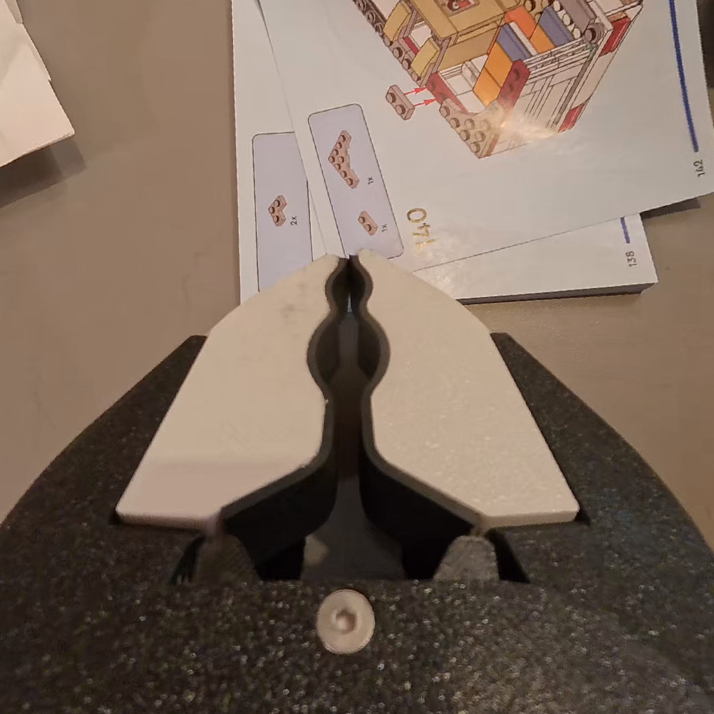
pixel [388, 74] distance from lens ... 15cm
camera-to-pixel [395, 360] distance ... 9cm
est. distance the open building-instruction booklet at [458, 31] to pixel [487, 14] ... 1cm
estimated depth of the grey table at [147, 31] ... 15cm
